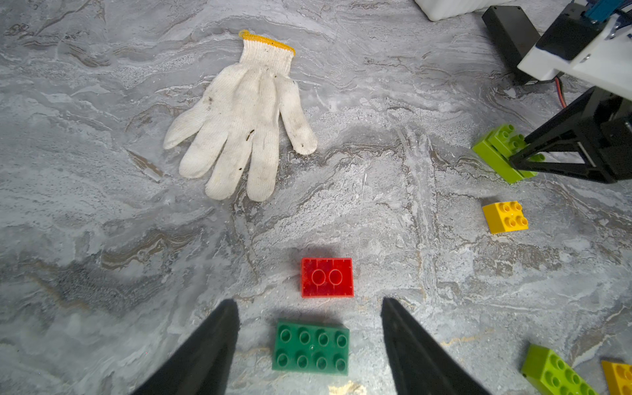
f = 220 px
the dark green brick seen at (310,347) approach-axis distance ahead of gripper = 5 centimetres
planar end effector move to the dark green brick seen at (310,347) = Left: 0 centimetres, down: 11 centimetres
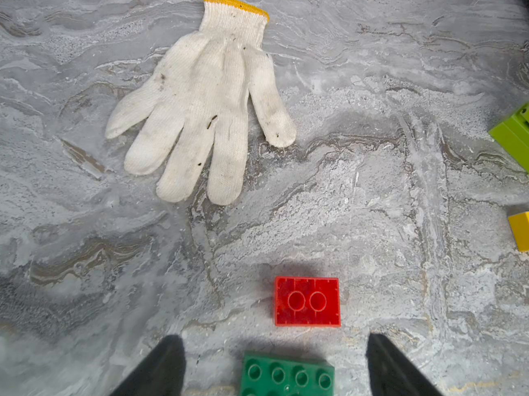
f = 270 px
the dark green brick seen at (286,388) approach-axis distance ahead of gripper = 5 centimetres
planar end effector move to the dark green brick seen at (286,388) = Right: 1 centimetre, down: 10 centimetres
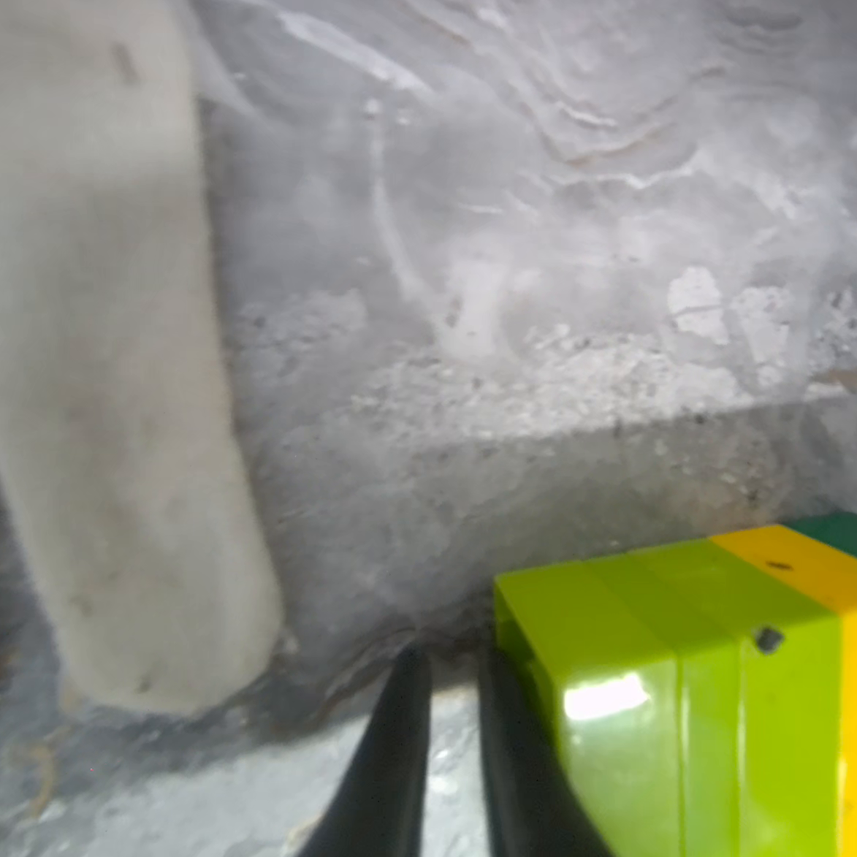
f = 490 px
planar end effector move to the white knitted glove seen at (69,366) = Left: 5 centimetres, up: 6 centimetres
